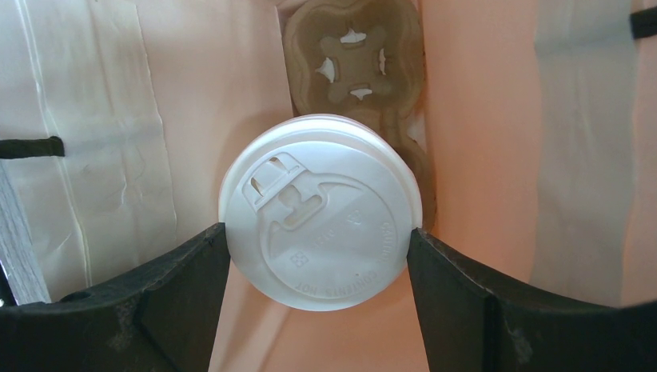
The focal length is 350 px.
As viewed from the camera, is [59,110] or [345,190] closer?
[59,110]

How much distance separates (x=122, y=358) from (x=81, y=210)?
4.7 centimetres

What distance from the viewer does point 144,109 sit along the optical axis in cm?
11.6

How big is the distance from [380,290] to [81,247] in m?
0.103

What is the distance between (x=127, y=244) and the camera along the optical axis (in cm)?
10.8

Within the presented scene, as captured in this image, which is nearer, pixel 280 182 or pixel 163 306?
pixel 163 306

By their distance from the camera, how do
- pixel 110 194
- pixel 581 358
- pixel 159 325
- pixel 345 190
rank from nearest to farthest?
pixel 581 358 < pixel 159 325 < pixel 110 194 < pixel 345 190

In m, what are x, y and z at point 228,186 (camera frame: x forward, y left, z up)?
(0.131, 0.038, 0.000)

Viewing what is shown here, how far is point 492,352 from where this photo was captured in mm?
73

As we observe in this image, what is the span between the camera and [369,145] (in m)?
0.124

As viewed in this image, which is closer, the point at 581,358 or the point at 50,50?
the point at 581,358

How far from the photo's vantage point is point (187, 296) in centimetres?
9.9

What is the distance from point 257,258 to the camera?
0.453ft

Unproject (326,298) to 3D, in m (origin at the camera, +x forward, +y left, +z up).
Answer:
(0.140, 0.001, -0.046)

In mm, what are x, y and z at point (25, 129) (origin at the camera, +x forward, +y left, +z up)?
(83, 74, 14)

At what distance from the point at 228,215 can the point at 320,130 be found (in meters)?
0.049

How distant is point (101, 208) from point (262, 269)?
62mm

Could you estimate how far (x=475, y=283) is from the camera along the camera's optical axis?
3.32 inches

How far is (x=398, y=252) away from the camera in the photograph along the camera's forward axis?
0.135 m

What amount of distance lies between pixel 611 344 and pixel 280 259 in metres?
0.108

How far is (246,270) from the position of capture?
0.460ft

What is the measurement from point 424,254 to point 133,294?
89 millimetres

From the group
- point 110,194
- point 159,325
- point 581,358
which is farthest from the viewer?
point 110,194
